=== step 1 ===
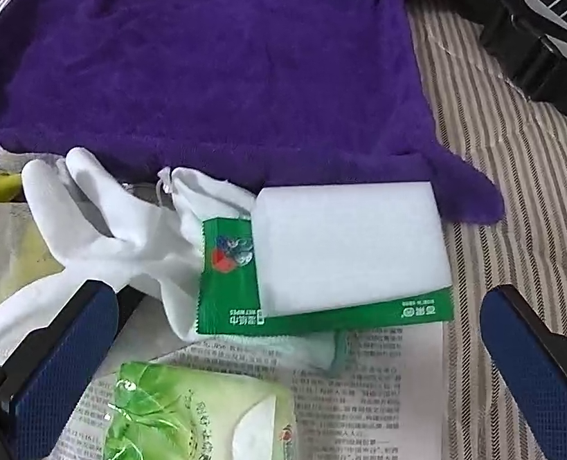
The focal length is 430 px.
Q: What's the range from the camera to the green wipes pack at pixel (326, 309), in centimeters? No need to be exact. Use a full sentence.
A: Seen from the camera, the green wipes pack at pixel (326, 309) lies at a depth of 18 cm.
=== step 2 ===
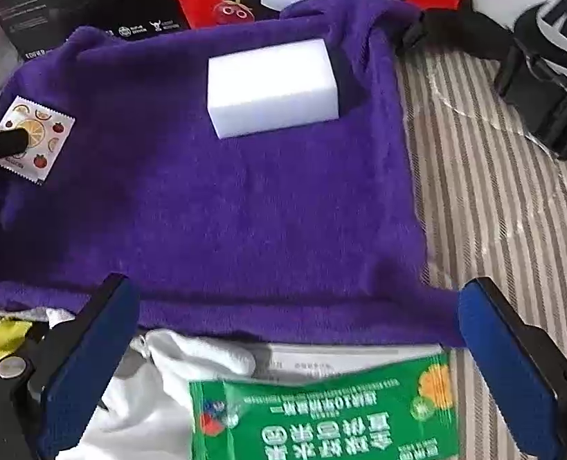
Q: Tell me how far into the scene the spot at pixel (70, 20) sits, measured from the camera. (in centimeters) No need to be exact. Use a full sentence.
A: Looking through the camera, the spot at pixel (70, 20) is about 33 cm away.
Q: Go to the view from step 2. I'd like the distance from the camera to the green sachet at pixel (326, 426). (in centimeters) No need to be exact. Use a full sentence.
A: From the look of it, the green sachet at pixel (326, 426) is 18 cm from the camera.
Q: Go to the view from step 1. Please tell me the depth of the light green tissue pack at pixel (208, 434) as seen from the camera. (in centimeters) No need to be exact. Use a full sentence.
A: The distance from the camera to the light green tissue pack at pixel (208, 434) is 16 cm.
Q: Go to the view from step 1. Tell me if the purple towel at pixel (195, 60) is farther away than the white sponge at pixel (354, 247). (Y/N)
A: Y
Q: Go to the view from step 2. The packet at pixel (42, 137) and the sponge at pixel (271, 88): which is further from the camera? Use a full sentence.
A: Seen from the camera, of the packet at pixel (42, 137) and the sponge at pixel (271, 88) the further one is the packet.
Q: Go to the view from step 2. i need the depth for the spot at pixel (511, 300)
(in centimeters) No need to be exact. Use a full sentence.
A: From the lens, the spot at pixel (511, 300) is about 20 cm away.
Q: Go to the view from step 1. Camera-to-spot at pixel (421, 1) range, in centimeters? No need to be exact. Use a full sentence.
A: Along the camera's viewing axis, the spot at pixel (421, 1) is 33 cm out.
